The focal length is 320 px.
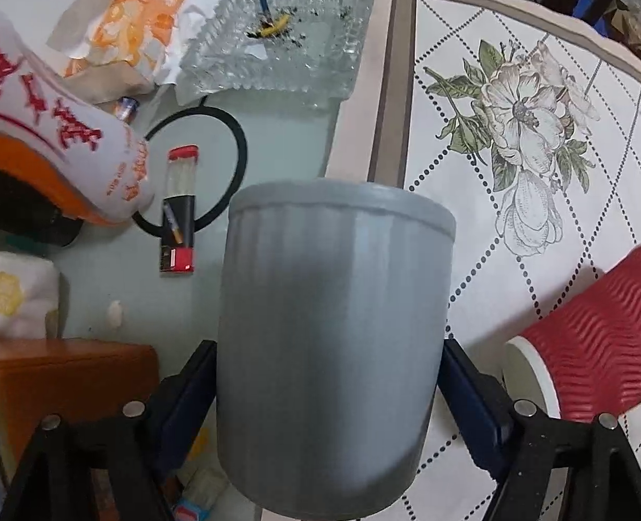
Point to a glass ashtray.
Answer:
[279,37]

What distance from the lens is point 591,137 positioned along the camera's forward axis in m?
0.165

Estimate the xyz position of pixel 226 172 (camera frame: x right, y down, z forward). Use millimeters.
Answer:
(-60, -56, 192)

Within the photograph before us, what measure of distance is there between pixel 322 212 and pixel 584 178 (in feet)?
0.670

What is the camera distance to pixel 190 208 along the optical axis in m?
0.182

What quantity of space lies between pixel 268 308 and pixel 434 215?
0.176 ft

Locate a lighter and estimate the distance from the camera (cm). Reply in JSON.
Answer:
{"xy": [179, 210], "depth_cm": 18.0}

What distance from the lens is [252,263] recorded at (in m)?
0.089

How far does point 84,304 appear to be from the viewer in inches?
7.45

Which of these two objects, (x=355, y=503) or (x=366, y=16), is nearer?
(x=355, y=503)

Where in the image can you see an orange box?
[64,387]

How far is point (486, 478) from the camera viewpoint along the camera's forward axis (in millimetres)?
142

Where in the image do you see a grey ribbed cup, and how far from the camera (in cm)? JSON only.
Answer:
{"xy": [331, 340], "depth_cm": 8.0}

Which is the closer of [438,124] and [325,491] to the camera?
[325,491]

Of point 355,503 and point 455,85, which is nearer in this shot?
point 355,503

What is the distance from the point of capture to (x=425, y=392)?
0.296 ft

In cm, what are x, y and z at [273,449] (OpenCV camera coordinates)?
(-1.4, 5.4, 8.0)

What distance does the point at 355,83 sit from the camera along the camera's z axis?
7.27 inches

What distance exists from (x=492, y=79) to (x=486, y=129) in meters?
0.049

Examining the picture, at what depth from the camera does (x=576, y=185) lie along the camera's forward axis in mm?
162

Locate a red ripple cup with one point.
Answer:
(618, 335)

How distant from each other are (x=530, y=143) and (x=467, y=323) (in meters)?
0.127
